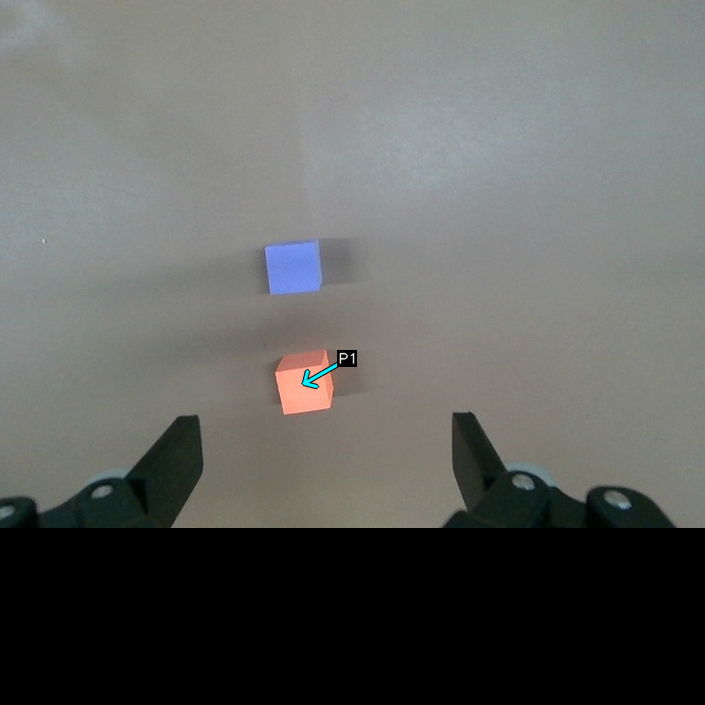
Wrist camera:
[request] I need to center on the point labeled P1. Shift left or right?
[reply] That's left.
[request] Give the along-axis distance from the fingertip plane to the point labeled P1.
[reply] The point labeled P1 is 36.9 cm ahead.
